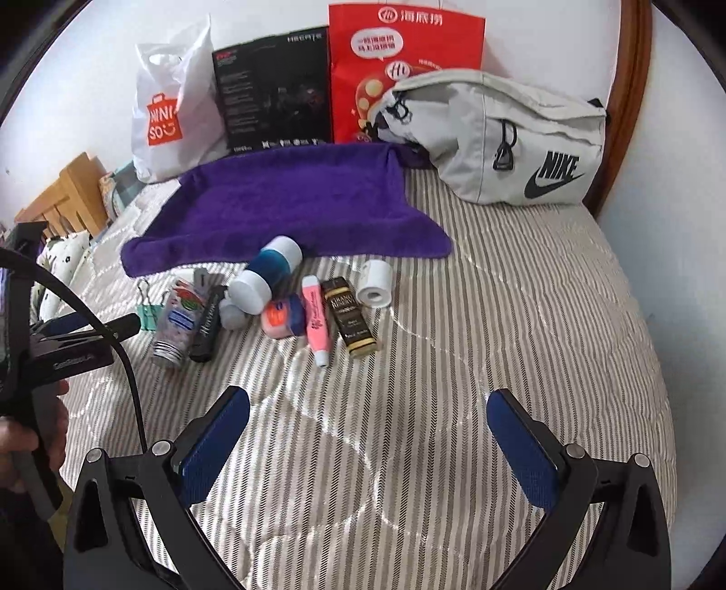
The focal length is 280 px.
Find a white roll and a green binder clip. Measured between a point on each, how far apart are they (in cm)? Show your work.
White roll: at (375, 284), depth: about 22.4 cm
Green binder clip: at (148, 313), depth: about 22.2 cm
Gap across the image: about 23.5 cm
Depth gap = 22.4 - 22.2 = 0.2 cm
Total distance = sqrt(gap across the image^2 + depth gap^2) = sqrt(23.5^2 + 0.2^2) = 23.5 cm
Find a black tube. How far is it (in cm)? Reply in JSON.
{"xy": [207, 322], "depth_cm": 22.0}
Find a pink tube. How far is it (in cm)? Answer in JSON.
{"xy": [316, 318], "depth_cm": 22.2}
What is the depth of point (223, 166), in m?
0.368
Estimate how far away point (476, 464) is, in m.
0.165
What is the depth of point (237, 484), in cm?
15.4
